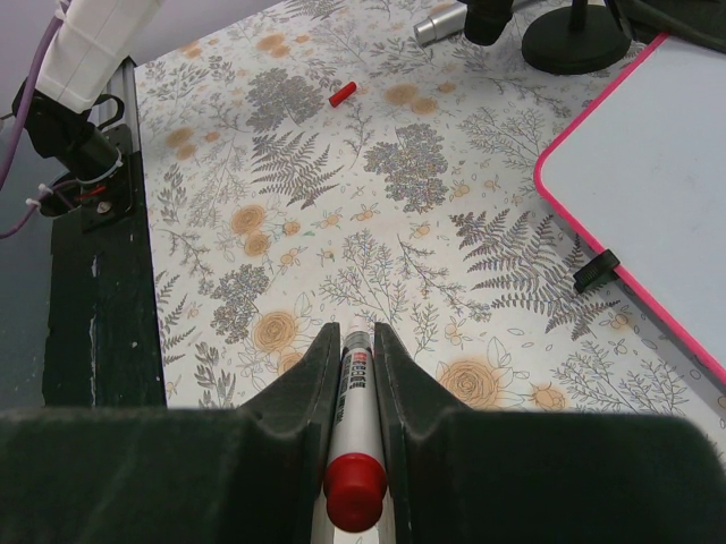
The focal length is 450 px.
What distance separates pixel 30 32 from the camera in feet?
2.291

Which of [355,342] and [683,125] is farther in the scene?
[683,125]

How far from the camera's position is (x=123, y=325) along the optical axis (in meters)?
0.443

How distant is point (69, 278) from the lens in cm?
50.0

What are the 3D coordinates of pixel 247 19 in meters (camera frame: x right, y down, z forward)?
(-0.196, -0.437, 0.750)

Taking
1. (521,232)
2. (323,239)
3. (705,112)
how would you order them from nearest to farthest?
(705,112) → (521,232) → (323,239)

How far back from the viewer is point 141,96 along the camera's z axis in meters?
0.691

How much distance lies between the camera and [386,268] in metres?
0.403

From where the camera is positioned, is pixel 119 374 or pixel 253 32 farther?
pixel 253 32

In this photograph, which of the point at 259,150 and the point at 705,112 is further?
the point at 259,150

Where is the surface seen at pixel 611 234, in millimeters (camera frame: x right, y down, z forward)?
(174, -30, 309)

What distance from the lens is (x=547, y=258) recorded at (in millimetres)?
369

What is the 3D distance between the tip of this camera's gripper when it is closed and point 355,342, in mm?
6

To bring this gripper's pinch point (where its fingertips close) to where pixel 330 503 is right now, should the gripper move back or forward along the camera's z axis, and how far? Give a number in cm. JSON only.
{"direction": "back", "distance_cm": 7.6}

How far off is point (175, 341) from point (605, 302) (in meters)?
0.370

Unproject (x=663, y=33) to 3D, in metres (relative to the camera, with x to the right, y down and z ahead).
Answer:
(0.210, -0.171, 0.309)

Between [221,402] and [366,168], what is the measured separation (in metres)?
0.276

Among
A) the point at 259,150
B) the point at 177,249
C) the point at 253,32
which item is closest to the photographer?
the point at 177,249

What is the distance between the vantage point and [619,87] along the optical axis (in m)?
0.326

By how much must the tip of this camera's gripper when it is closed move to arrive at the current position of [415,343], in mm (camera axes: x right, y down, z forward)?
(43, 34, 208)

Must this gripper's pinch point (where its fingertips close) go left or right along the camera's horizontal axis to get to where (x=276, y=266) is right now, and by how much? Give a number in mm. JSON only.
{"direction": "left", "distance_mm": 83}

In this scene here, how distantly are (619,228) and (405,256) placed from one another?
0.563ft

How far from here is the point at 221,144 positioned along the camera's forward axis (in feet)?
1.864

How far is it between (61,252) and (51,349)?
0.460 ft

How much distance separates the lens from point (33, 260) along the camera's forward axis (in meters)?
0.534

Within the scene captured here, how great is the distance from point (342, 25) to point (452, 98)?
10.41 inches

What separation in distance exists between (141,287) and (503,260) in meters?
0.366
